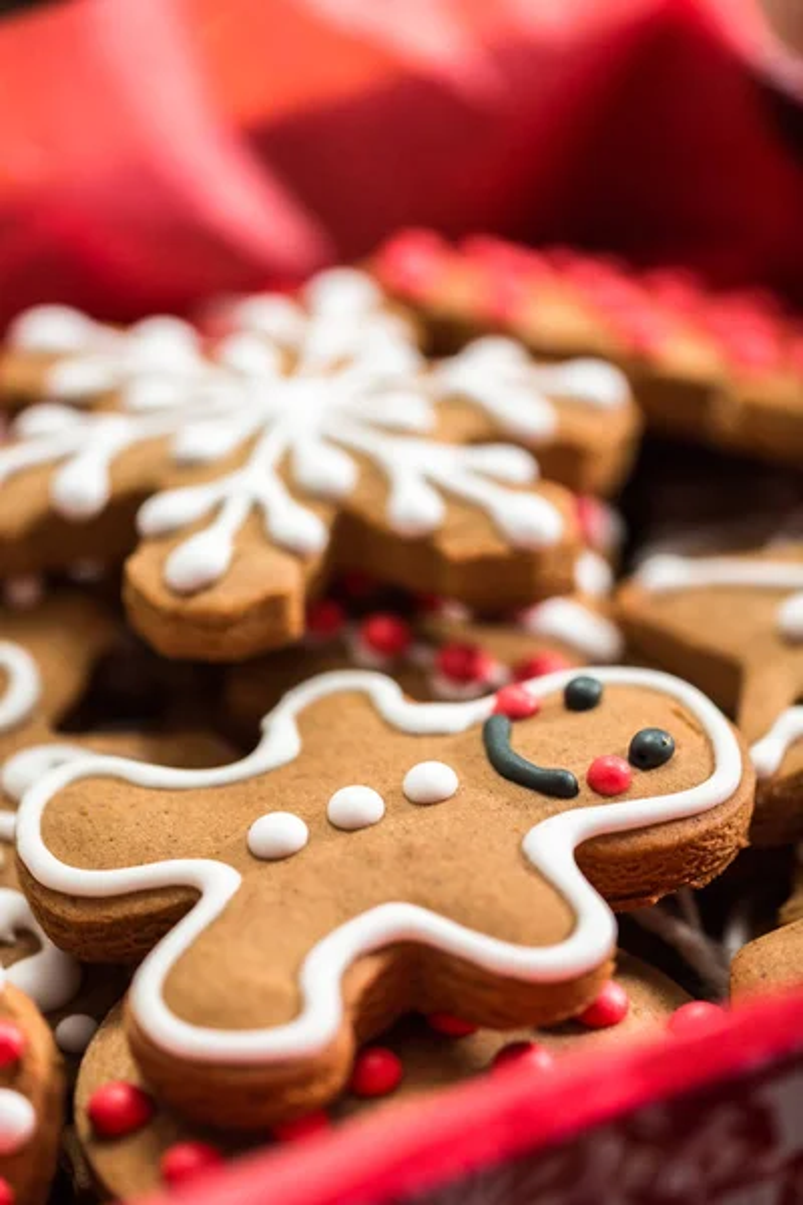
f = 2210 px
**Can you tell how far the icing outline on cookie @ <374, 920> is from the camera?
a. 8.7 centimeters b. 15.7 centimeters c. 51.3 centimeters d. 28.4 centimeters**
d. 28.4 centimeters

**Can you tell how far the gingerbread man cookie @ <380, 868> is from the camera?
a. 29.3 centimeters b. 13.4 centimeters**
a. 29.3 centimeters

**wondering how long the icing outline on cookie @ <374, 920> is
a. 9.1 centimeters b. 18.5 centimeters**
a. 9.1 centimeters

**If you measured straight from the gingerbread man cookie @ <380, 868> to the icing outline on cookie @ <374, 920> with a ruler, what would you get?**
1.0 centimeters

